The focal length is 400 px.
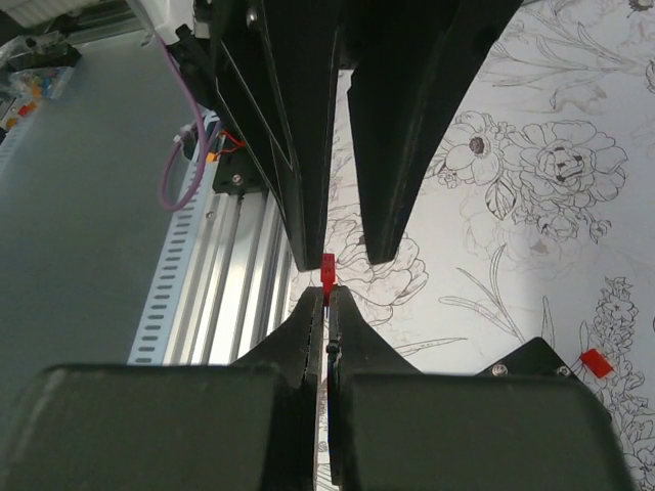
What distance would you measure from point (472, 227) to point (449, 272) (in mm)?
50

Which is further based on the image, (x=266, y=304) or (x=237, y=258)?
(x=237, y=258)

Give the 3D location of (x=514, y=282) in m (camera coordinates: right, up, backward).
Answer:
(0.154, -0.029, -0.336)

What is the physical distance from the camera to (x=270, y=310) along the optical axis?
15.20 inches

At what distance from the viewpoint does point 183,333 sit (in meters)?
0.391

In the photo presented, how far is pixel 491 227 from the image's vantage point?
14.40 inches

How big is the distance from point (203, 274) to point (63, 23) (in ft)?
2.203

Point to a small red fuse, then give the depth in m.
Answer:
(328, 270), 0.140 m

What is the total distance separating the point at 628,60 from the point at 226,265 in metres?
0.474

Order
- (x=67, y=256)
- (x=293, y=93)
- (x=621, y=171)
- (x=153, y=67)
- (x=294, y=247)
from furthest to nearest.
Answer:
(x=153, y=67), (x=67, y=256), (x=621, y=171), (x=294, y=247), (x=293, y=93)

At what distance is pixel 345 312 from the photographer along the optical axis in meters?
0.113

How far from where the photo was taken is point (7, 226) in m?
0.544

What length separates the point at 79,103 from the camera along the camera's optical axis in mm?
652

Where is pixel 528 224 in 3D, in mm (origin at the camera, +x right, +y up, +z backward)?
(177, 21, -358)

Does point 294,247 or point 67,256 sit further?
point 67,256

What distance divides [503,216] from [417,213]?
78 millimetres

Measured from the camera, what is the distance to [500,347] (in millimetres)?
315

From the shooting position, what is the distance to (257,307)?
38.9 cm
